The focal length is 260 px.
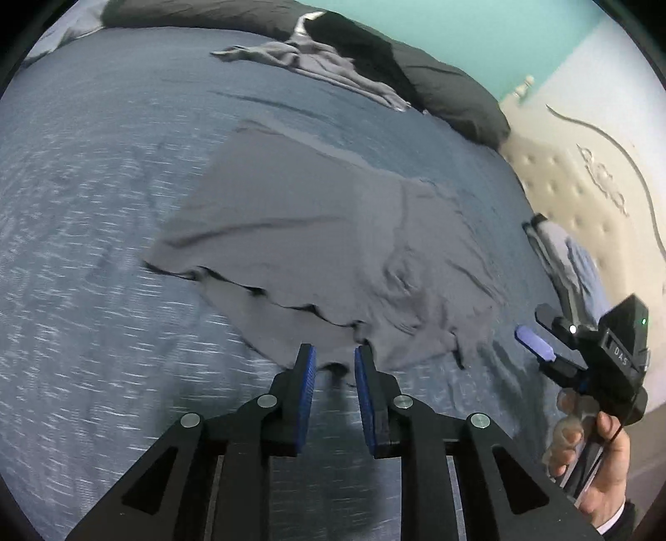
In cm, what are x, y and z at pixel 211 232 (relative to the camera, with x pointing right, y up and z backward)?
(-8.6, 3.5, -16.4)

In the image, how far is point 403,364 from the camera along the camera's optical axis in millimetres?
187

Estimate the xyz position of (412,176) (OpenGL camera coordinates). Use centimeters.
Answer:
(12.4, 16.9, -36.9)

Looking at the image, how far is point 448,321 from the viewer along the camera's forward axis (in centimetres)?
23.7

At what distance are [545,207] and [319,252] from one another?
3.705 feet

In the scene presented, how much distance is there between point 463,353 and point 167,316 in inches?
9.87

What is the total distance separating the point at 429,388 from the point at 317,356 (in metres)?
0.099

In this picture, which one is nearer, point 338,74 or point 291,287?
point 291,287

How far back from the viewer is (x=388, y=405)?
3.02 inches

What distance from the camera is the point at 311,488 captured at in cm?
11.2

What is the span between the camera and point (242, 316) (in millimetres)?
149

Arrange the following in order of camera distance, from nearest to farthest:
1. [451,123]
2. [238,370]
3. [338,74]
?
1. [238,370]
2. [338,74]
3. [451,123]

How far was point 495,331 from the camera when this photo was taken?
0.909ft

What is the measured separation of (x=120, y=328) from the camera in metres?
0.107

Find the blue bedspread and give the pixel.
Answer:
(92, 200)

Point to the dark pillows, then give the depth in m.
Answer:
(450, 96), 0.737 m

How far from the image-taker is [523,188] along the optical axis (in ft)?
2.909

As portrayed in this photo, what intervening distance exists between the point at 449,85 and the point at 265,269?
1082 millimetres
